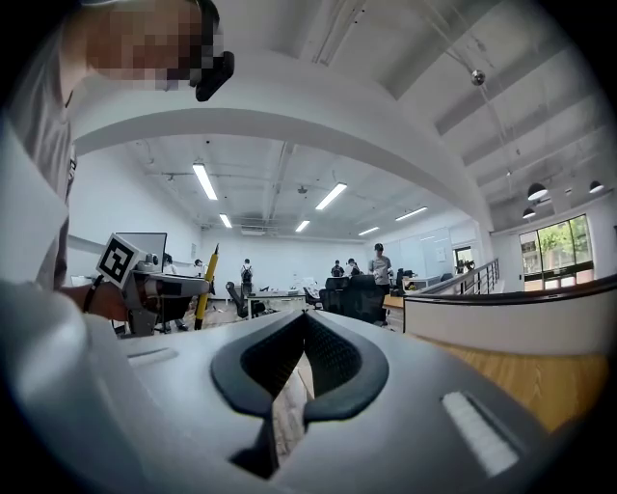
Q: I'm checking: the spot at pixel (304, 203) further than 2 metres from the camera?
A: Yes
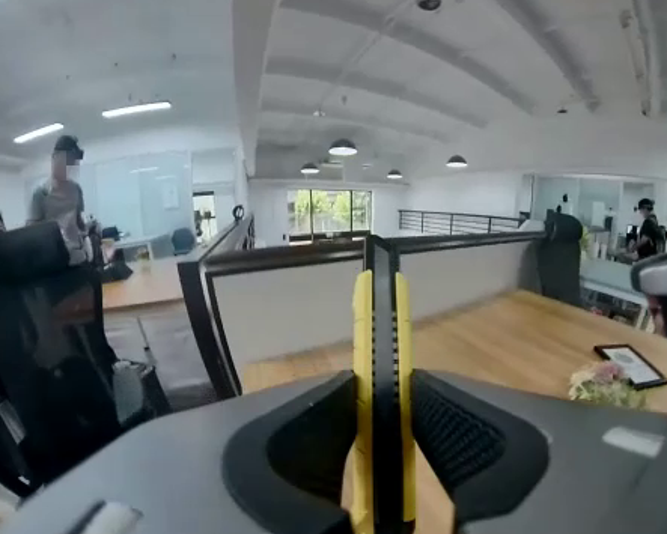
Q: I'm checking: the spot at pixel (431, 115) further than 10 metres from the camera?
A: No
